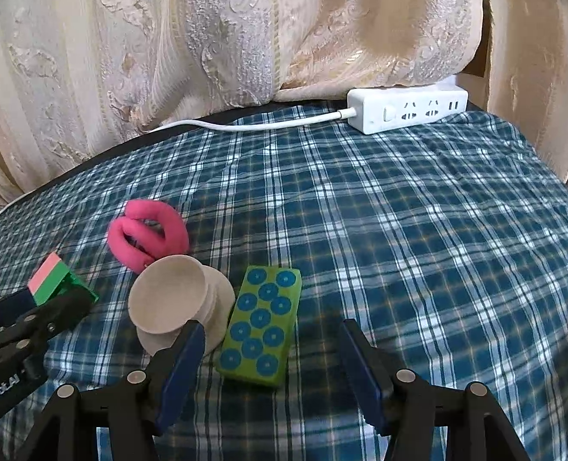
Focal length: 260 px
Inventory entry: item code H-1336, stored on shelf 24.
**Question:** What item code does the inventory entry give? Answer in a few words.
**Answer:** Item code H-1336

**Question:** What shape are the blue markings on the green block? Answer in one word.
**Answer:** Round

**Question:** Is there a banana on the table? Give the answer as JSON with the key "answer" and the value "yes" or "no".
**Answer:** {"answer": "no"}

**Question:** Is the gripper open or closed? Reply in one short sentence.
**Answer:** The gripper is open.

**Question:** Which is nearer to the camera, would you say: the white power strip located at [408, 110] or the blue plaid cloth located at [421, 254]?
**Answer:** the blue plaid cloth

